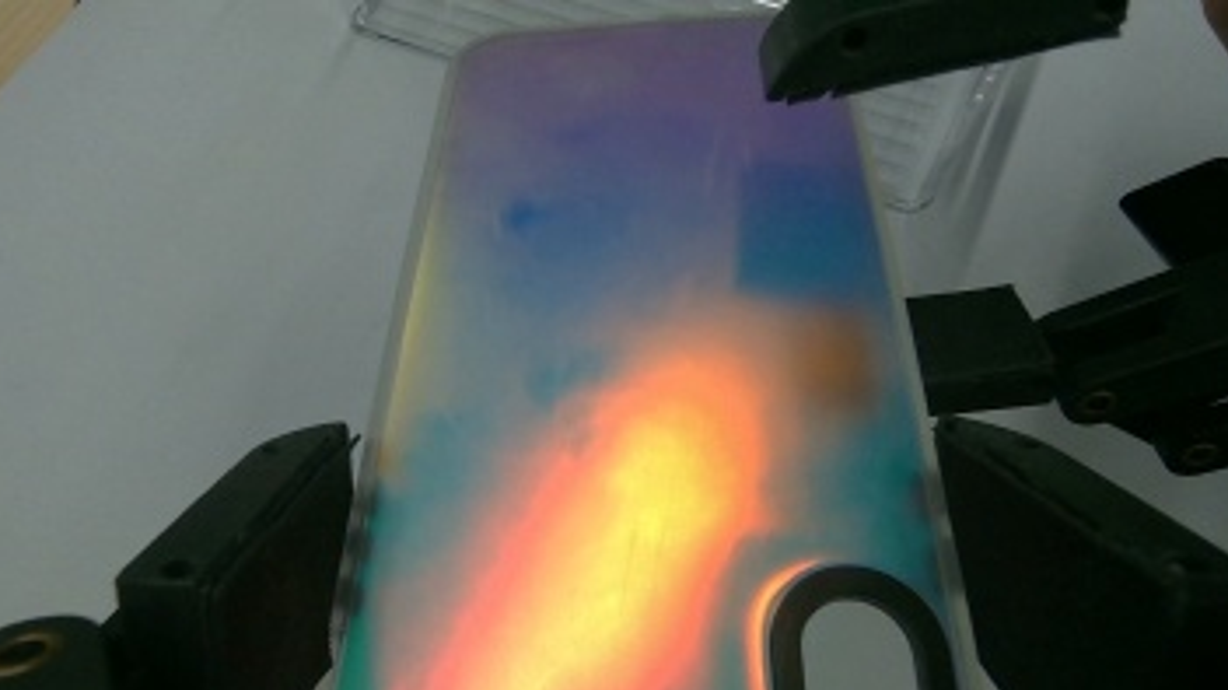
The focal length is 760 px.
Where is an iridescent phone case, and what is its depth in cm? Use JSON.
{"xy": [645, 467], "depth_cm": 8.5}
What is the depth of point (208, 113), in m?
0.317
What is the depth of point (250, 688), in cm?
7.0
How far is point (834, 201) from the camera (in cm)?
10.2
